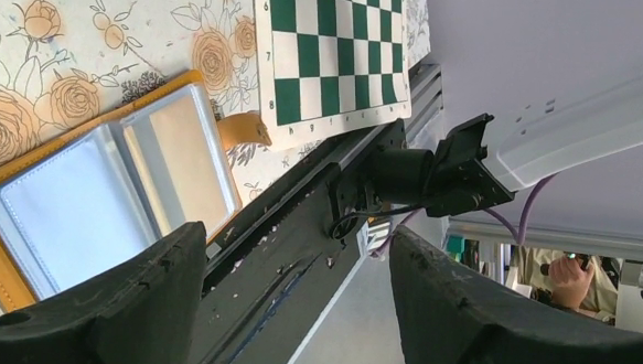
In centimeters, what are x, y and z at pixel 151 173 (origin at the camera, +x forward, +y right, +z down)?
(25.7, -9.4, -0.5)

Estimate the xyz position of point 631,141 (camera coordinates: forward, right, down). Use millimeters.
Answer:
(369, 236, -31)

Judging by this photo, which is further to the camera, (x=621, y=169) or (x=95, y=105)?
(x=621, y=169)

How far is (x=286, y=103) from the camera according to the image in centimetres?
38.9

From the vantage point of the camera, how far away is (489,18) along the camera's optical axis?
0.715 meters

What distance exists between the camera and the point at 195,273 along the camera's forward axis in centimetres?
13.1

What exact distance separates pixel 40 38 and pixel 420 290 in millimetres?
203

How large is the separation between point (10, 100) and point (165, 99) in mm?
80

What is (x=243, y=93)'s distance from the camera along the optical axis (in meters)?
0.341

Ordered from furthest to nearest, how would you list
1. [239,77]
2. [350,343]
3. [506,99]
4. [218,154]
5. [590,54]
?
[506,99], [590,54], [350,343], [239,77], [218,154]

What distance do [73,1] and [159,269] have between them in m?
0.183

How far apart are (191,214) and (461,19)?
1.967 ft

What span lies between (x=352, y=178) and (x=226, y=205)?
0.665 ft

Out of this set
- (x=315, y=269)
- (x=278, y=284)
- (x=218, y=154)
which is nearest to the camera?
(x=218, y=154)

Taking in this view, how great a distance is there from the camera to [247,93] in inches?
13.64

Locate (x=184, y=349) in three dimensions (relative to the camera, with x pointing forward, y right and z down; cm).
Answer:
(12.0, -3.5, 4.3)

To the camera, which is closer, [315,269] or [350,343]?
[315,269]

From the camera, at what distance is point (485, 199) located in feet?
1.499

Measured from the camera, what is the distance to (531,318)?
77mm

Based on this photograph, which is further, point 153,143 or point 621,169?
point 621,169

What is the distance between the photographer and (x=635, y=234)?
75.0 cm

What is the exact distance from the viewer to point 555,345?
53 millimetres

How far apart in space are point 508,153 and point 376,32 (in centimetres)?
21.6
